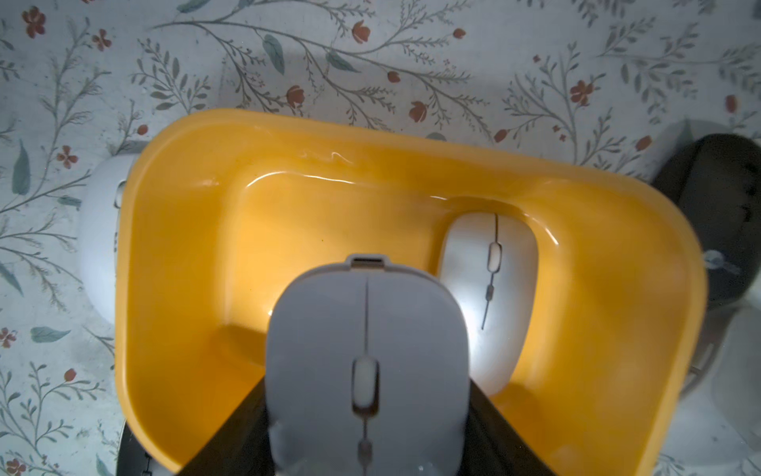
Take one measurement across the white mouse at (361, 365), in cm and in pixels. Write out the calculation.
Actual span ≈ 5.3 cm
Opposite edges: (266, 365), (467, 365)
Span in pixels = 467 − 266 = 201 px
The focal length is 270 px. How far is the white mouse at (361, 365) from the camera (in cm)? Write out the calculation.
Depth = focal length × actual span / span in pixels = 270 × 5.3 / 201 = 7.1 cm
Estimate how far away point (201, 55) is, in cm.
16.9
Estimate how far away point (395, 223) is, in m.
0.170
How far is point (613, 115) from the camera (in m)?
0.163
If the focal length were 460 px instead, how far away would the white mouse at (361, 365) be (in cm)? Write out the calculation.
Depth = focal length × actual span / span in pixels = 460 × 5.3 / 201 = 12.1 cm
